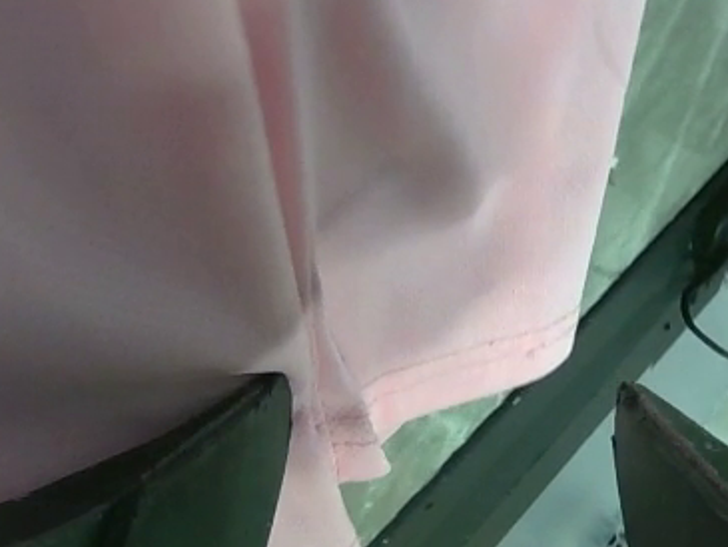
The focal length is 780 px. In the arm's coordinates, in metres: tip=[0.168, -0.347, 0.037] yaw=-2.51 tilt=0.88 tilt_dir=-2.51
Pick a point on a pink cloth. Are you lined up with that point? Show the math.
Pink cloth: pixel (190, 78)
Going straight down, the gripper lands at: (351, 324)
Gap right in the picture: about -0.017 m
Gap up in the picture: about 0.067 m
Picture right, in the arm's axes = (cos(yaw), sin(yaw)) = (cos(-2.51), sin(-2.51)) = (-0.807, -0.590)
Picture up, in the arm's axes = (-sin(yaw), cos(yaw)) = (0.590, -0.807)
Move = gap right * picture right + gap up * picture up = -0.017 * (-0.807, -0.590) + 0.067 * (0.590, -0.807) = (0.053, -0.044) m
Target = tip + move = (0.168, -0.347) + (0.053, -0.044) = (0.221, -0.391) m
Length of the move = sqrt(0.053^2 + (-0.044)^2) = 0.069 m
Lined up (within 0.02 m)? 0.069 >= 0.02, so no
